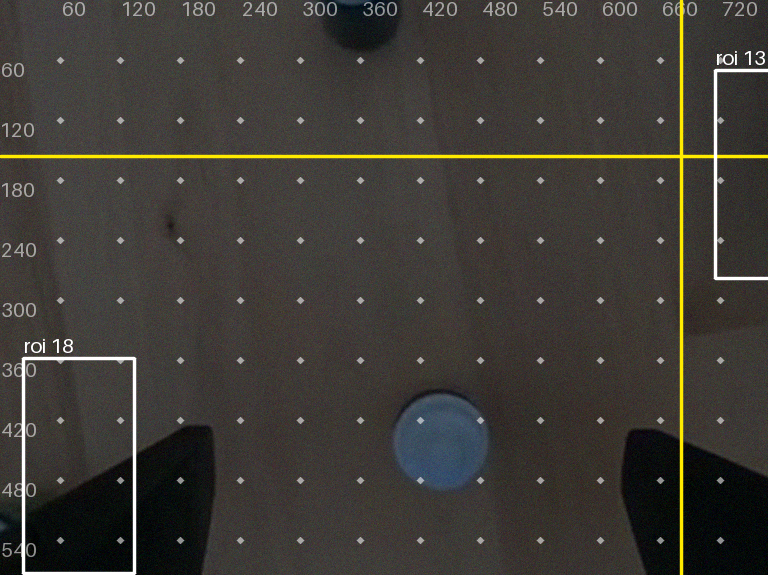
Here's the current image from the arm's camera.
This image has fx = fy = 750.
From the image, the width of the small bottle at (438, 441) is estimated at 0.017 m.
